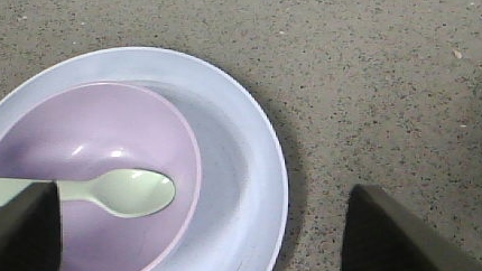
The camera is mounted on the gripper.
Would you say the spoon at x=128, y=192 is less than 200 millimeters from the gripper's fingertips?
No.
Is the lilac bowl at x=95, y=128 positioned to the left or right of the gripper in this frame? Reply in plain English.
To center on the lilac bowl at x=95, y=128, the arm must translate left.
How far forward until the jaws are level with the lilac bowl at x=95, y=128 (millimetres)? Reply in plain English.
In the gripper's forward direction, the gap from the tips to the lilac bowl at x=95, y=128 measures 243 millimeters.
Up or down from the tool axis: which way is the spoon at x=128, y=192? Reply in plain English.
In the gripper's frame, the vertical direction toward the spoon at x=128, y=192 is down.
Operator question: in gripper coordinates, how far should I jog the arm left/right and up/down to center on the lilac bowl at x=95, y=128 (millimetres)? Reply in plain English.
To center the lilac bowl at x=95, y=128 on the tool axis, the gripper moves 73 millimeters left and 95 millimeters down.
